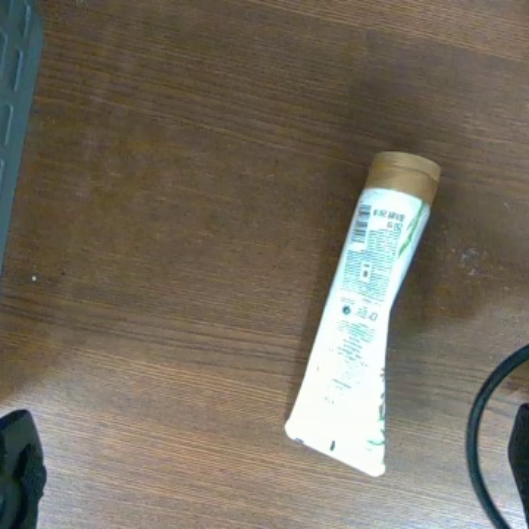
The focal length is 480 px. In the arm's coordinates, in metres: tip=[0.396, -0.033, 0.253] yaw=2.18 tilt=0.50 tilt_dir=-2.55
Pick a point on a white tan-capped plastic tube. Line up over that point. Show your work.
White tan-capped plastic tube: at (338, 413)
Where the gripper would land: (273, 325)
Error right in the picture ≈ 0.045 m
Error up in the picture ≈ -0.057 m
Picture right, in the arm's axes = (cos(yaw), sin(yaw)) = (cos(2.18), sin(2.18)) = (-0.572, 0.820)
Picture up, in the arm's axes = (-sin(yaw), cos(yaw)) = (-0.820, -0.572)
Move = error right * picture right + error up * picture up = 0.045 * (-0.572, 0.820) + (-0.057) * (-0.820, -0.572) = (0.021, 0.070) m
Goal = tip + move = (0.396, -0.033) + (0.021, 0.070) = (0.417, 0.037) m
Distance to move = sqrt(0.021^2 + 0.070^2) = 0.073 m
Lined up before moving (within 0.02 m)? 0.073 >= 0.02, so no
